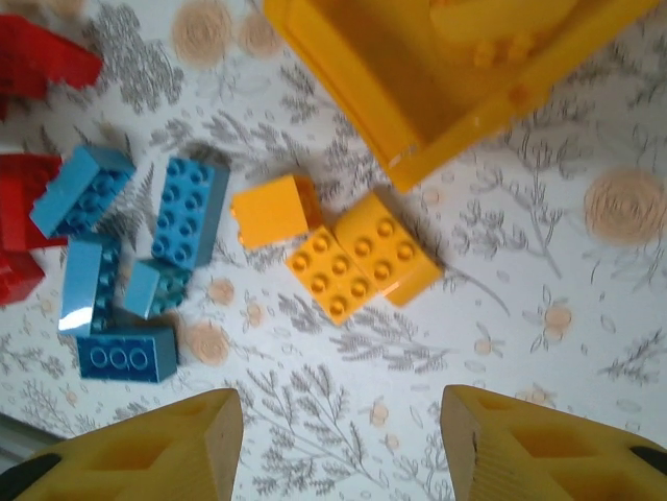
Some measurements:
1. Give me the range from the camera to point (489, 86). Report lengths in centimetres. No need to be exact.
Maybe 21 cm.
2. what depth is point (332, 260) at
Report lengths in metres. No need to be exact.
Somewhere near 0.22 m.
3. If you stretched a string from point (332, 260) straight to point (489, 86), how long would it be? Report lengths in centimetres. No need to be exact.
Around 12 cm, point to point.
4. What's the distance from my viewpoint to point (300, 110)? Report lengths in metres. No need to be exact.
Roughly 0.24 m from the viewpoint.
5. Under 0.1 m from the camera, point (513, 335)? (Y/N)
N.
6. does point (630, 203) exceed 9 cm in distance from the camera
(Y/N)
Y.
